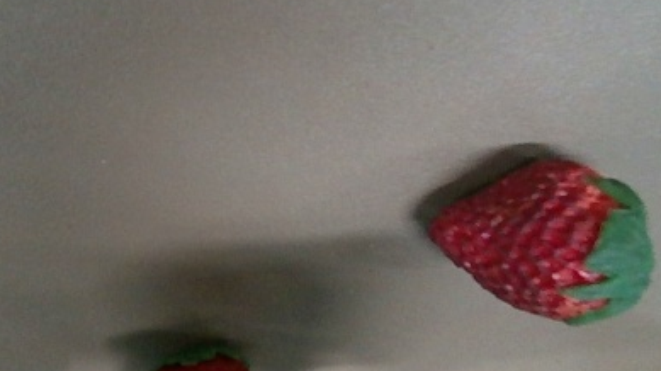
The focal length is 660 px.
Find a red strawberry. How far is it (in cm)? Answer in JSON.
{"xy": [551, 237], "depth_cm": 12.0}
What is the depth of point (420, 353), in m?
0.17
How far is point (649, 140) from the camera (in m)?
0.13
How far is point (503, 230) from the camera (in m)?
0.13
